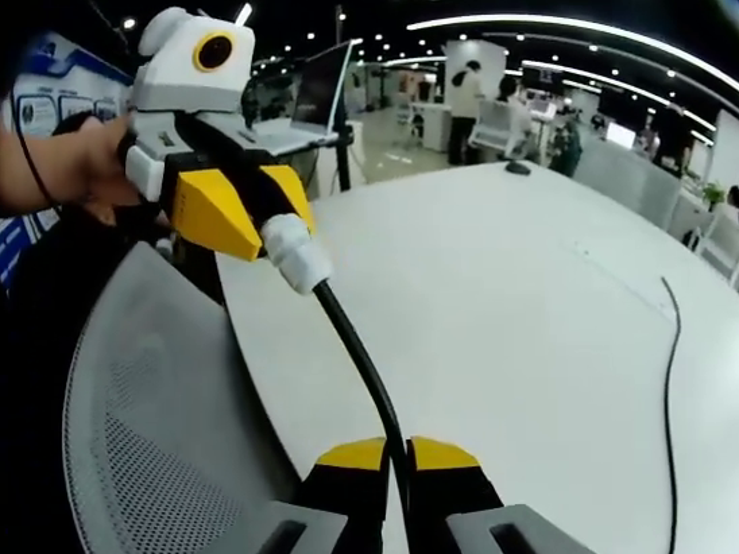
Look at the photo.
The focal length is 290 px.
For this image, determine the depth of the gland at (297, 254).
I'd say 4.0 in.
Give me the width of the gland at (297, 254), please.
Approximately 0.7 in.
